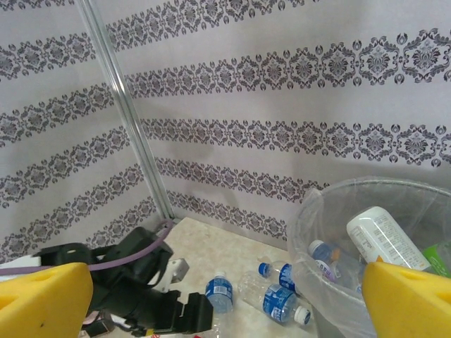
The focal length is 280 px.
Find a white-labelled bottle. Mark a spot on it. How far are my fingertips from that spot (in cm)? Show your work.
Where the fingertips would meet: at (227, 276), depth ≈ 9.3 cm
White-labelled bottle: at (384, 236), depth ≈ 38.0 cm
Forward = object depth − fingertip depth = 38.0 − 9.3 = 28.7 cm
Right of the fingertips ≈ 21.9 cm
Down from the fingertips ≈ 5.4 cm
Straight-line distance = √(forward² + right² + down²) = √(28.7² + 21.9² + 5.4²) = 36.5 cm
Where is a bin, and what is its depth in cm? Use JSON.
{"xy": [310, 211], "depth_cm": 45.5}
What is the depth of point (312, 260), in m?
0.362
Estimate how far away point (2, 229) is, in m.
0.667
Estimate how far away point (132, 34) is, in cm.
70.9
